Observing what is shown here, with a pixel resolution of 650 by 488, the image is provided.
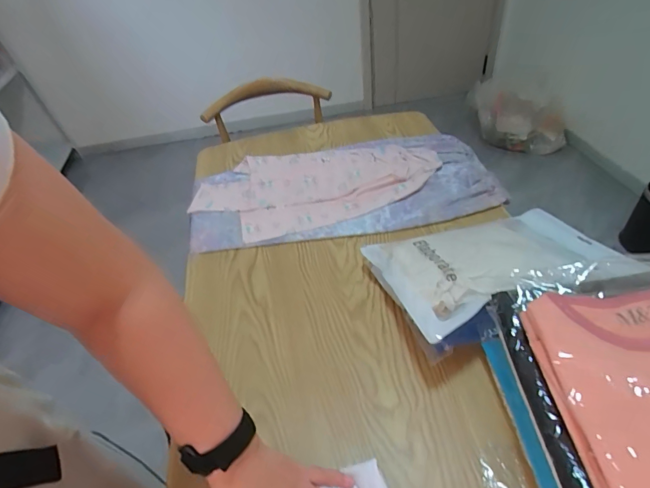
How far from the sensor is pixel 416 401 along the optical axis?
18.85 inches

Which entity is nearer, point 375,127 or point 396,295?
point 396,295

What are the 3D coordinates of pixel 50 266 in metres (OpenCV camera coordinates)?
(-0.189, 0.015, 0.281)

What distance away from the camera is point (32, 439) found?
37.8 cm

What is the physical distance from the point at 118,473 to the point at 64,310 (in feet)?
1.15

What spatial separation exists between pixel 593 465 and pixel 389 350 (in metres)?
0.27

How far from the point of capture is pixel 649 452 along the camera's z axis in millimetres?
287

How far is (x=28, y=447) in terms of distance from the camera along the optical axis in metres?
0.37

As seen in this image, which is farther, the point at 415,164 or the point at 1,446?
the point at 415,164

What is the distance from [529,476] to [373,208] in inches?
19.57

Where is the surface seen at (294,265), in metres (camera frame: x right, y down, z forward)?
(-0.050, 0.037, 0.674)

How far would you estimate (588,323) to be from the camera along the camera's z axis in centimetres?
37.1

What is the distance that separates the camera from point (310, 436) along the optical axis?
1.507ft

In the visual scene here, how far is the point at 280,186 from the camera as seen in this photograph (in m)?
0.84

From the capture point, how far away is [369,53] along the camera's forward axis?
2.53 metres

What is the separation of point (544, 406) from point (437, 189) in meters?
0.51

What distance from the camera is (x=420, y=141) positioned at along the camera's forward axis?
91.6 cm

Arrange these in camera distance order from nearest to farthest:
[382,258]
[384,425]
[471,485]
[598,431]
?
[598,431] < [471,485] < [384,425] < [382,258]

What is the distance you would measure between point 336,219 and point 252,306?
242 millimetres

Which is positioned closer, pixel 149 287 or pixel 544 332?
pixel 149 287

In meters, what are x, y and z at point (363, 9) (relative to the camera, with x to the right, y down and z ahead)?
(0.244, -1.472, 2.415)

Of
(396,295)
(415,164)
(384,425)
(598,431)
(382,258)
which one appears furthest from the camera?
(415,164)

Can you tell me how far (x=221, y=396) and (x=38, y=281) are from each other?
17.1cm
